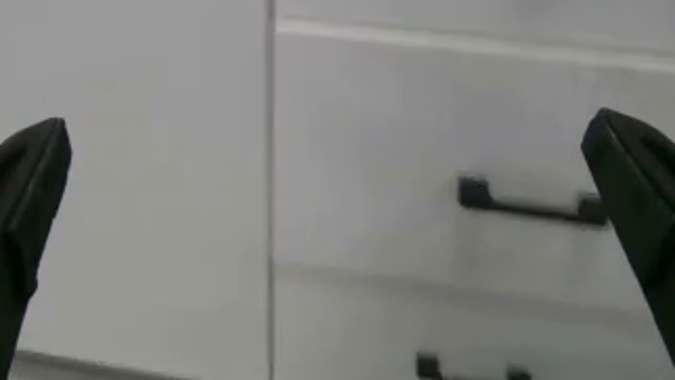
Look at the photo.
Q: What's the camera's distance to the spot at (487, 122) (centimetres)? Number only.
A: 45.3
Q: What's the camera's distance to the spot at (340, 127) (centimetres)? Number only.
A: 46.6
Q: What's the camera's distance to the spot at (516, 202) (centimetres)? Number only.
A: 49.0
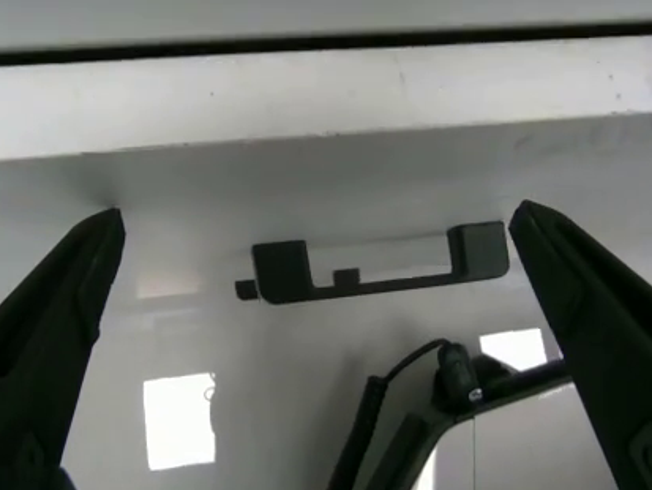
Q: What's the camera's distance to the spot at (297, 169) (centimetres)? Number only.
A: 11.9
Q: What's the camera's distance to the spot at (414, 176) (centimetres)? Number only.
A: 13.6
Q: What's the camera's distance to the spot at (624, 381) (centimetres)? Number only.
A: 9.3
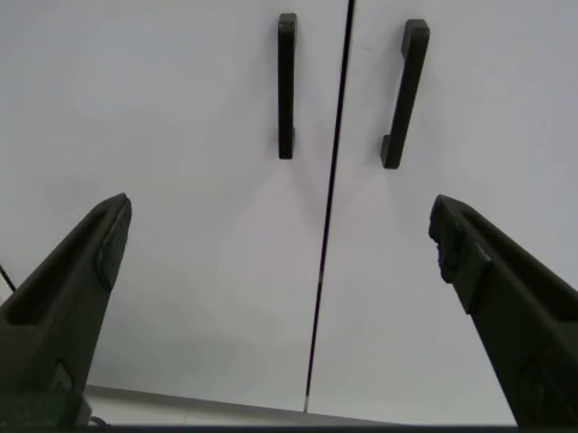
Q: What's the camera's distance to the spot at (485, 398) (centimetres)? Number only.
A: 52.3
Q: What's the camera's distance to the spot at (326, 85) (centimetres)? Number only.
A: 29.5
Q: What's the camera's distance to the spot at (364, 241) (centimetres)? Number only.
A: 38.7
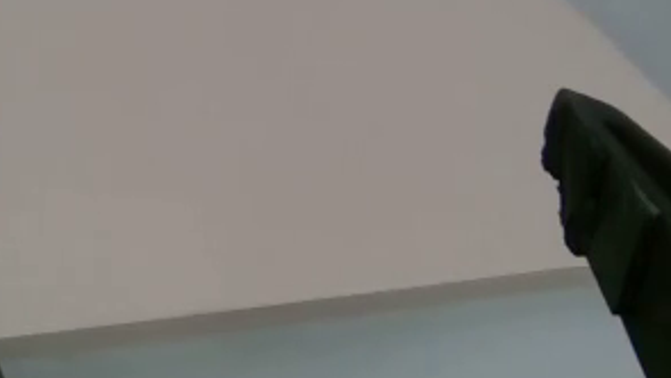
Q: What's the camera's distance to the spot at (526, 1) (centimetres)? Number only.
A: 57.0
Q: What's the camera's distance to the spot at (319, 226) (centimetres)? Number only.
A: 40.2
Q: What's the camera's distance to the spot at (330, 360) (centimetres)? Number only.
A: 39.3
